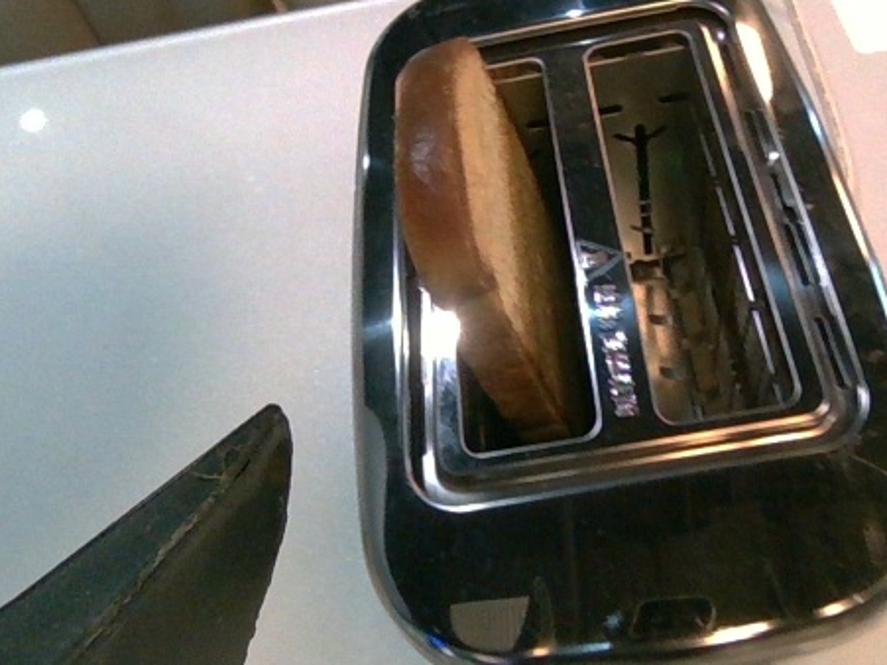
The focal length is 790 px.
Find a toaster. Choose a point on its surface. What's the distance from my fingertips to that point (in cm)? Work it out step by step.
Where the fingertips would meet: at (608, 438), depth ≈ 10.0 cm
Toaster: at (736, 508), depth ≈ 18.8 cm
Ahead = object depth − fingertip depth = 18.8 − 10.0 = 8.8 cm
Right of the fingertips ≈ 3.8 cm
Down from the fingertips ≈ 3.7 cm
Straight-line distance = √(ahead² + right² + down²) = √(8.8² + 3.8² + 3.7²) = 10.3 cm
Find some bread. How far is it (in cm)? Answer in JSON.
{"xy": [482, 244], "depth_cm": 20.5}
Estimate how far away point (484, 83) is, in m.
0.252
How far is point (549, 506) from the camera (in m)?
0.194
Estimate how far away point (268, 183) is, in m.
0.533
